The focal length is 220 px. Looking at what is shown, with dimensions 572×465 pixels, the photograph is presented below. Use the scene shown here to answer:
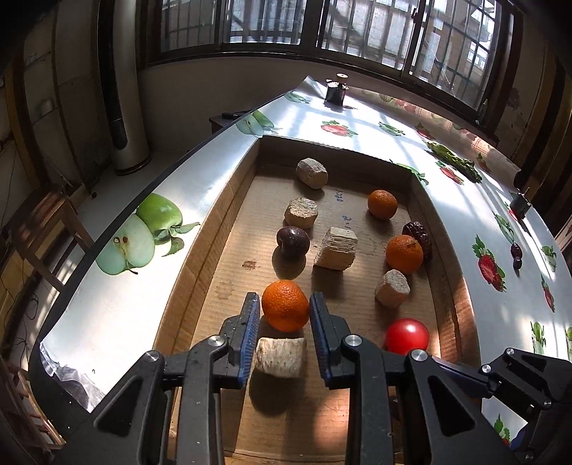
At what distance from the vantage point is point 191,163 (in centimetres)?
21.6

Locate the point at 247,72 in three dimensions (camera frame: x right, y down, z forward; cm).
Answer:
(-23.1, -105.4, 106.1)

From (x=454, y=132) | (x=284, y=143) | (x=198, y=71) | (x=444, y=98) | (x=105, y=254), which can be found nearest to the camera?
(x=105, y=254)

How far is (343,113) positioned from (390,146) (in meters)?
0.19

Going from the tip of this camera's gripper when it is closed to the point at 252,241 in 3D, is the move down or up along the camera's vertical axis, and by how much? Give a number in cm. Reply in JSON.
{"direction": "up", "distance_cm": 3.5}

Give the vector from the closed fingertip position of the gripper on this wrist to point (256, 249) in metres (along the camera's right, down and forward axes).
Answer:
(-0.023, -0.028, 0.049)

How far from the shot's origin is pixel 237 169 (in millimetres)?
194

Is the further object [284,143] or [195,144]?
[195,144]

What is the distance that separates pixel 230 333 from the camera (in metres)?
0.08

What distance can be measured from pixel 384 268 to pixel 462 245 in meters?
0.15

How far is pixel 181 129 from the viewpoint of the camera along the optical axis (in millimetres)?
1463

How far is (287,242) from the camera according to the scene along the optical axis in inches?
6.43

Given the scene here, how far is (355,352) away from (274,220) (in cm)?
14.8

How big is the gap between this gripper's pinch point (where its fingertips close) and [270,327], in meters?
0.03

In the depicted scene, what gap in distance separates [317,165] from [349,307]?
0.15 m

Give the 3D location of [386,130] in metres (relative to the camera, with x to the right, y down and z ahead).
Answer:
(0.248, -0.270, 0.449)

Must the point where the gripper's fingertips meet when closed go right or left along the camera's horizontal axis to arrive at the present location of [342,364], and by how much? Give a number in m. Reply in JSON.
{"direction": "right", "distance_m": 0.021}

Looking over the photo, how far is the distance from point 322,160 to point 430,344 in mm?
229

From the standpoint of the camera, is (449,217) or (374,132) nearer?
(449,217)

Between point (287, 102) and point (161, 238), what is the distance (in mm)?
441

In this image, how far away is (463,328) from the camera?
0.12 metres

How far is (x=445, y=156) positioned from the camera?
0.41 m

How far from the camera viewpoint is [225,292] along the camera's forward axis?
151mm

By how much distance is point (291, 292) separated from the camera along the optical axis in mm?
126

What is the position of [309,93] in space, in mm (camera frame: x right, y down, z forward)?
(74, -435, 543)

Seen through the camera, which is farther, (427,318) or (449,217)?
(449,217)

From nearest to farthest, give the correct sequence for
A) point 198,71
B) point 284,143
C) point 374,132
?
point 284,143 < point 374,132 < point 198,71
